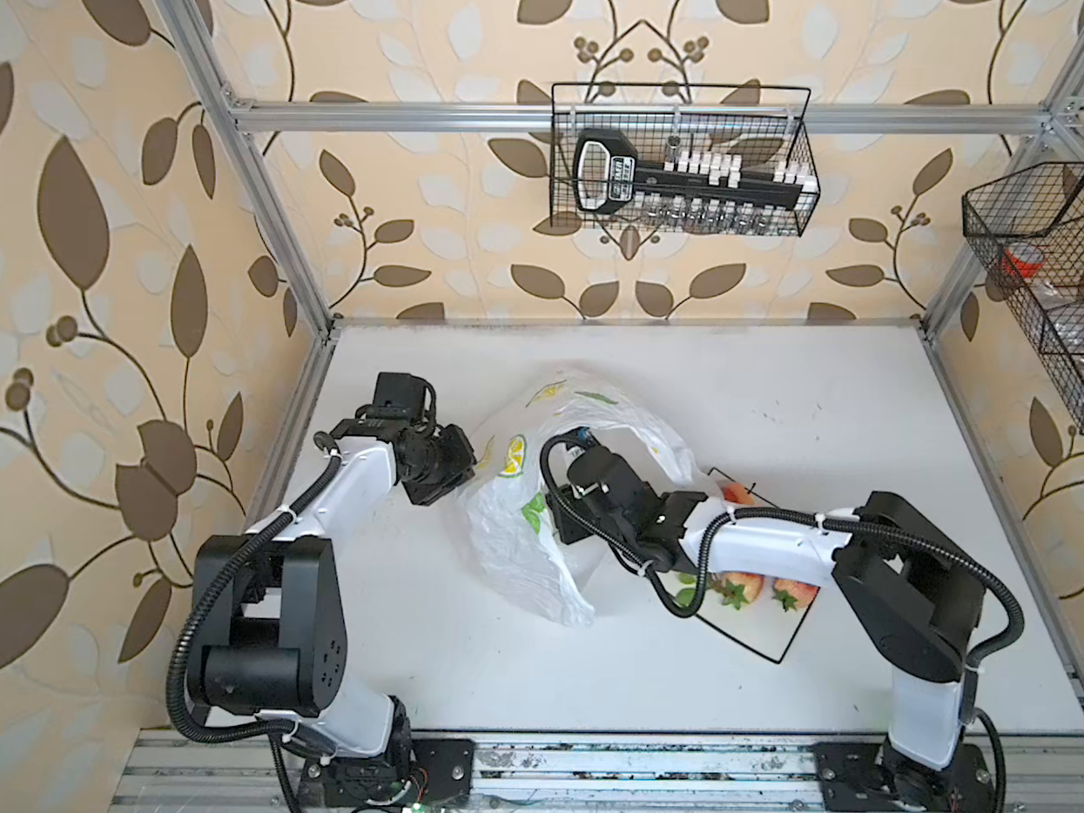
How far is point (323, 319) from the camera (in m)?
1.251
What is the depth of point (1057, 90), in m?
0.902
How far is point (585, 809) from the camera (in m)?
0.734
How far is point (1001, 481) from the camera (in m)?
1.065
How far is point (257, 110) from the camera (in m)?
0.940
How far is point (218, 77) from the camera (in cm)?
89.9
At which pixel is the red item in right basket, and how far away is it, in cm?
(1023, 258), 89.5 cm
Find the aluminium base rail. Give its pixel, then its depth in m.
(535, 799), 0.738 m
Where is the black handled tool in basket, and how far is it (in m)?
(609, 177), 0.862 m
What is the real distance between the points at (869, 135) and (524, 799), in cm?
102.1
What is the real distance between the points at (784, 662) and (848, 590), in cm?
38.9
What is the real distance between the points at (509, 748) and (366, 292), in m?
0.829
